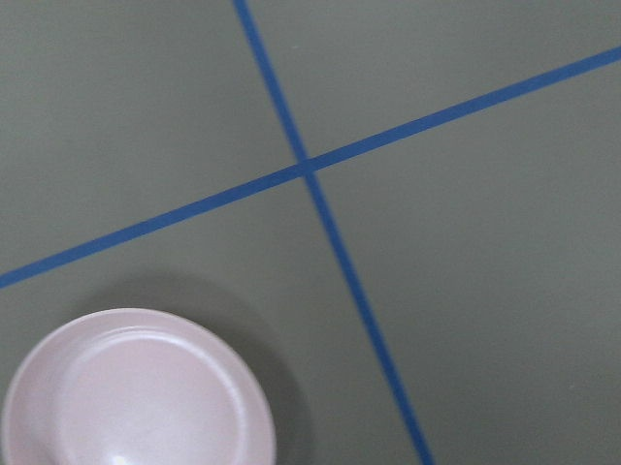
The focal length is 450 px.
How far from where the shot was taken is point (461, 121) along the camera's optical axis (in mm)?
344

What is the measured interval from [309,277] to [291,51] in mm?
174

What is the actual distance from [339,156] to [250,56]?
0.334ft

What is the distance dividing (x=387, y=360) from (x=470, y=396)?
0.070 m

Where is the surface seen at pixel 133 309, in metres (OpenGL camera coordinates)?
(-0.126, -0.054, -0.322)

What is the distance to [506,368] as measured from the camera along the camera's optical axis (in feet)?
1.143

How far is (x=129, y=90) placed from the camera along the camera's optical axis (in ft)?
1.136

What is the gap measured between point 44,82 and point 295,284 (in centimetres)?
24.9

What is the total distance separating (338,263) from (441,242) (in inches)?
3.21

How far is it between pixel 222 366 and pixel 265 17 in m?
0.266

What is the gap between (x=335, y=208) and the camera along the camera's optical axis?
1.136 ft

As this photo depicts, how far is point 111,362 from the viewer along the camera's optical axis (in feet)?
1.120

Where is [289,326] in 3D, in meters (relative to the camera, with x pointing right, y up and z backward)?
(-0.016, -0.071, -0.347)

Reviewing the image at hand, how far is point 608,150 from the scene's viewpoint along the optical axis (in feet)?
1.129

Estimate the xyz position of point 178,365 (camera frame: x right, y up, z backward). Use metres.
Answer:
(-0.100, -0.099, -0.340)

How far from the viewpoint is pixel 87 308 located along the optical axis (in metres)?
0.350

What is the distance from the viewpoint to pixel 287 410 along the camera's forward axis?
13.65 inches

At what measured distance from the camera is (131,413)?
1.124 ft
